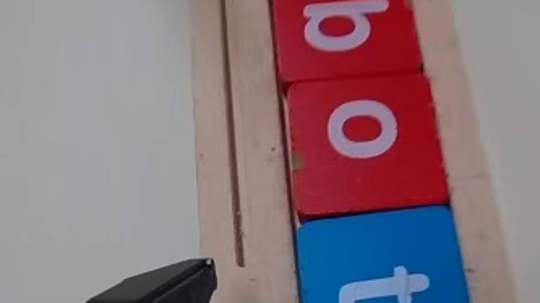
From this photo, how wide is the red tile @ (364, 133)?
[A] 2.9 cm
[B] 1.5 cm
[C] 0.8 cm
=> [A]
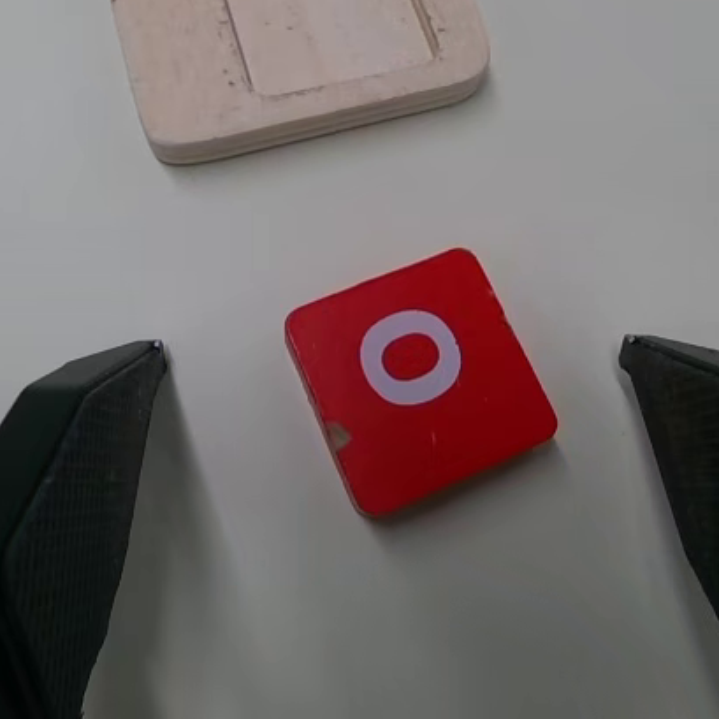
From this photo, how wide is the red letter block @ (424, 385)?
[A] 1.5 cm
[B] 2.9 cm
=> [B]
